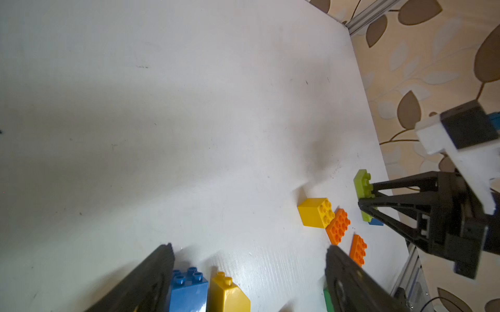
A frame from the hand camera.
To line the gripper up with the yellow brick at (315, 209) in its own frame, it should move 99 mm to the right and 99 mm down.
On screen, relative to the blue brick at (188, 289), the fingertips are higher.
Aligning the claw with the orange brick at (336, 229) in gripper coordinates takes 156 mm to the right and 165 mm down.
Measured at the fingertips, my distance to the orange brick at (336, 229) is 278 mm.
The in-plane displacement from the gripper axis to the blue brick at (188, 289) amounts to 51 mm to the left and 70 mm down.
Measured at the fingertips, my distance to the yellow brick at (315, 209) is 197 mm.
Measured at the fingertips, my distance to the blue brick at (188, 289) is 88 mm.
